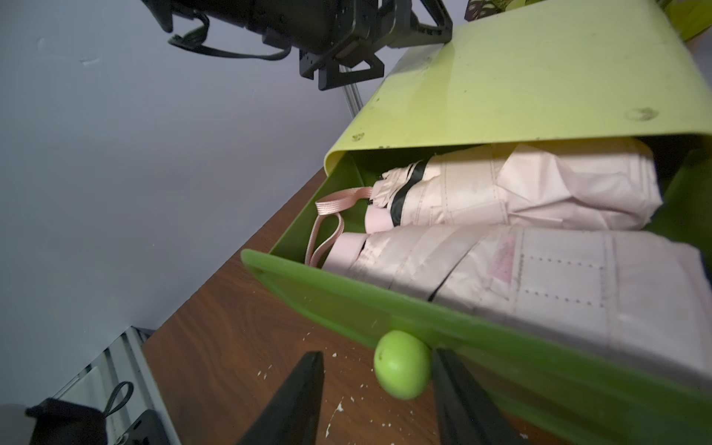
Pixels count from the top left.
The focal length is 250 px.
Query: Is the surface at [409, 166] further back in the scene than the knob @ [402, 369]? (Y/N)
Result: Y
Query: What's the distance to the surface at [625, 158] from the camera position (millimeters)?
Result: Roughly 108mm from the viewpoint.
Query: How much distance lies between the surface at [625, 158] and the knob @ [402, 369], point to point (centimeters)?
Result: approx 12.7cm
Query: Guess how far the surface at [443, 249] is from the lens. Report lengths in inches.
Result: That's 4.8in.
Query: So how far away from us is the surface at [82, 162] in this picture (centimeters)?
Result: It's roughly 37.9cm from the lens.
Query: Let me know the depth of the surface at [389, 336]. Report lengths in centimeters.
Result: Roughly 10.9cm from the viewpoint.
